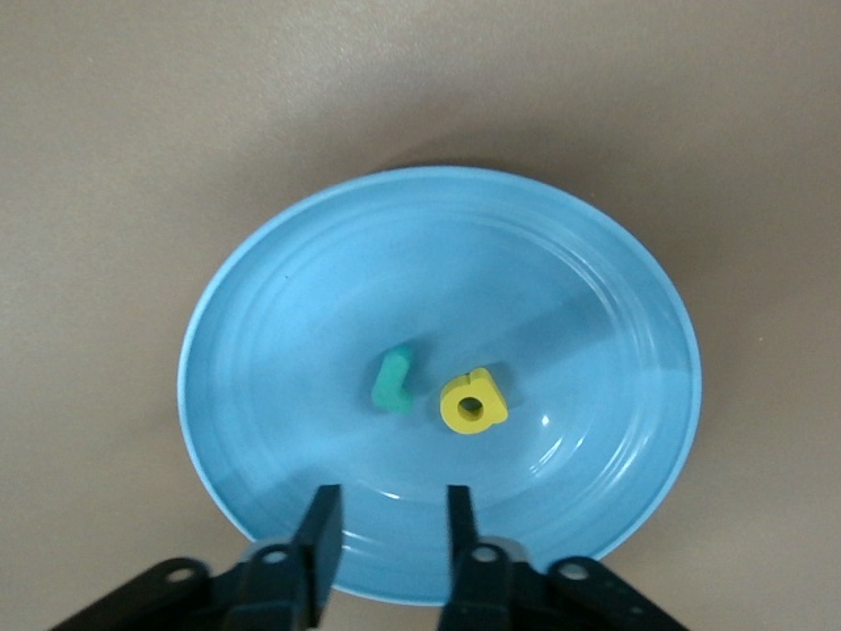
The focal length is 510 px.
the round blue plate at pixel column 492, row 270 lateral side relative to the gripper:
right
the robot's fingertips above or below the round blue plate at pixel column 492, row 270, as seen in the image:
below
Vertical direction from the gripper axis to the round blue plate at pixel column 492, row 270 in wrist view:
up
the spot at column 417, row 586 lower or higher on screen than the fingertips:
lower
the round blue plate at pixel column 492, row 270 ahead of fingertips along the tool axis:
3.2 cm
